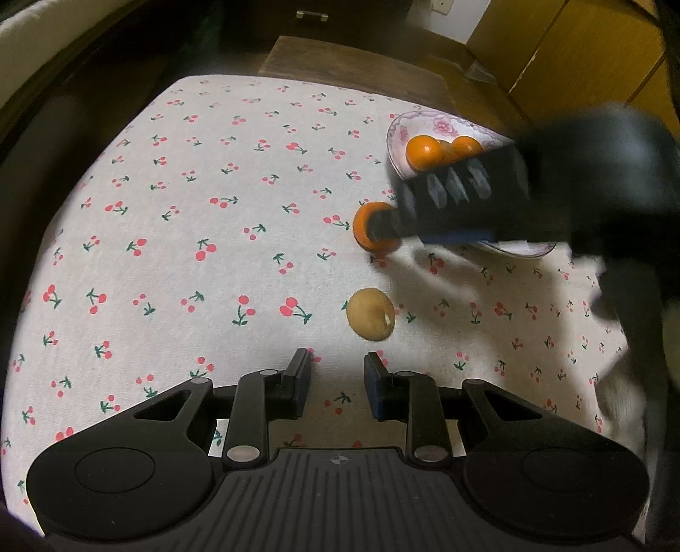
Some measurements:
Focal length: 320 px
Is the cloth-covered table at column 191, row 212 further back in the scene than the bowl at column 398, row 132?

No

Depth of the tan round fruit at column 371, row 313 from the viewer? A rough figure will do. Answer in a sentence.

Looking through the camera, the tan round fruit at column 371, row 313 is about 18 centimetres away.

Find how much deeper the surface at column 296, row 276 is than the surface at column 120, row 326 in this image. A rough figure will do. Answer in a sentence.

From the viewpoint, the surface at column 296, row 276 is farther than the surface at column 120, row 326 by approximately 5 centimetres.

